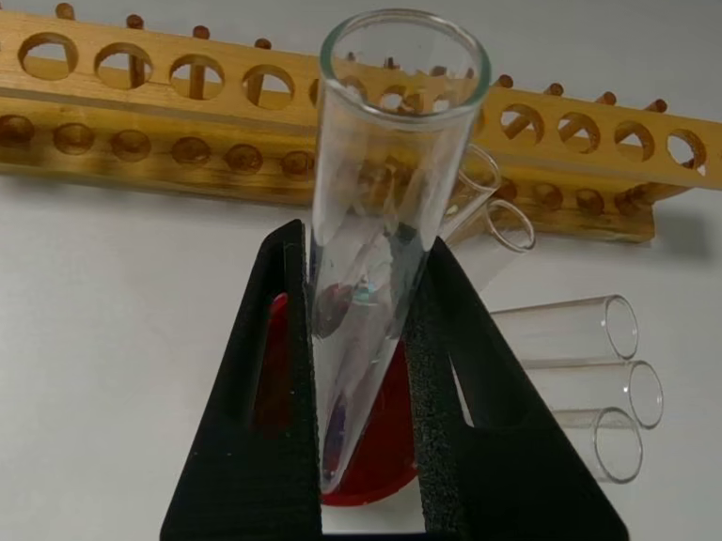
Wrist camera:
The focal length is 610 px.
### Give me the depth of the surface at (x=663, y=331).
about 384 mm

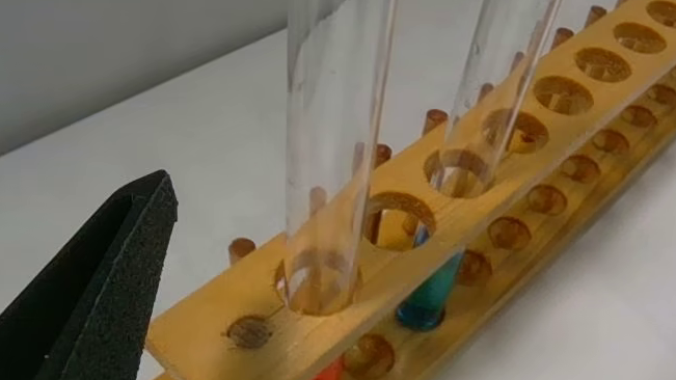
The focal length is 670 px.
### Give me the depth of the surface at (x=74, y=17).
about 327 mm

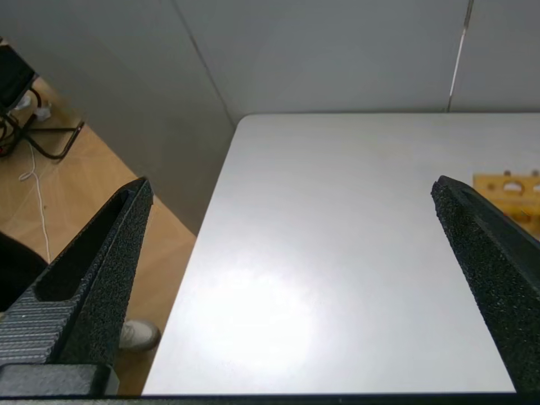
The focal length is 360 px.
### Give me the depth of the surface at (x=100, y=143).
about 2325 mm

